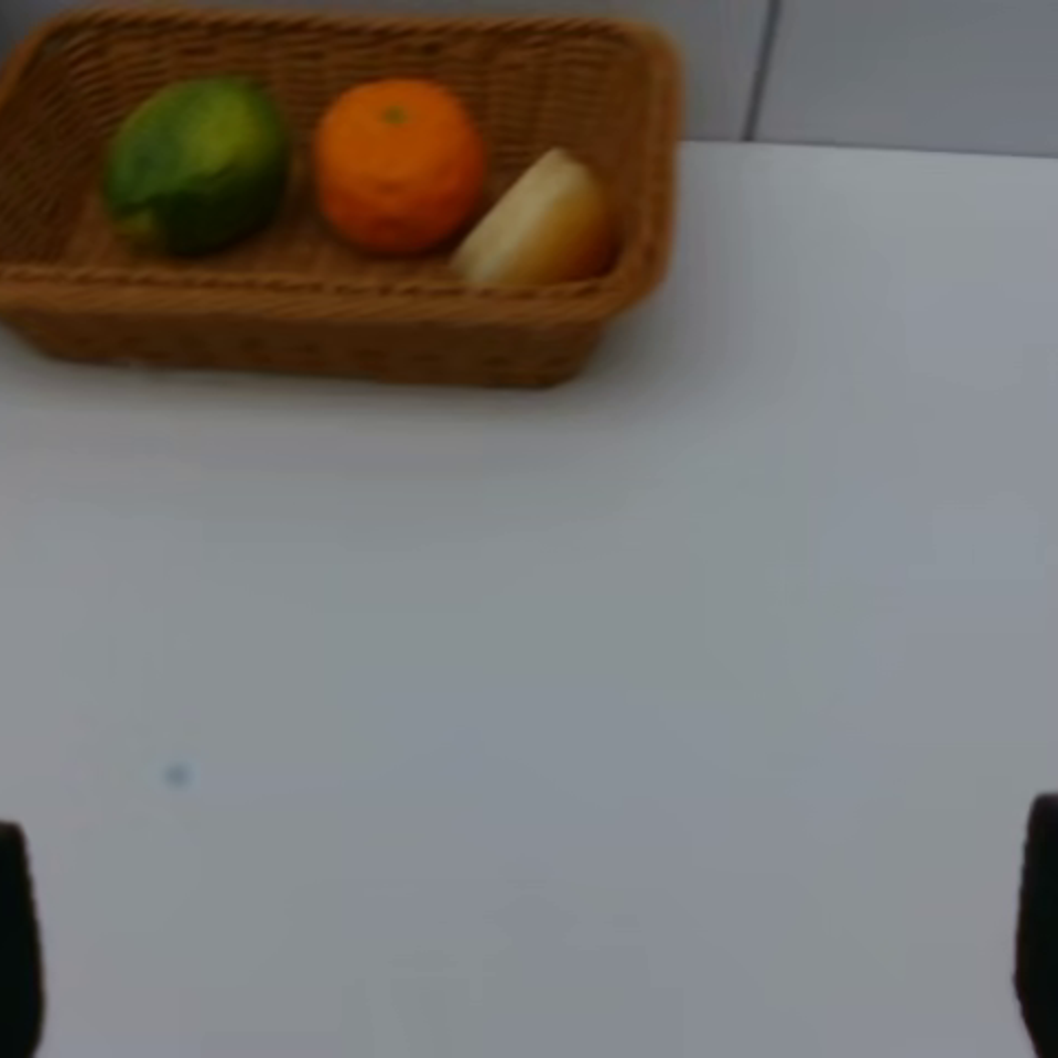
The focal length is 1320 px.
<question>Imagine wiping the image blank with a sideways stroke beginning at the left border. Does the tan basket seen at 5,232 vanish ahead of the centre point?</question>
<answer>yes</answer>
<question>Should a gripper that must stay clear of the green fruit seen at 201,159 avoid moving right from the orange seen at 402,155, as seen by the camera?</question>
<answer>no</answer>
<question>Measuring horizontal pixel position from the image's left edge, is the orange seen at 402,155 nearer to that edge than the green fruit seen at 201,159?</question>
<answer>no</answer>
<question>If the tan basket seen at 5,232 were dragged vertically to the bottom of the photo, would the bottom-right quarter contain it?</question>
<answer>no</answer>
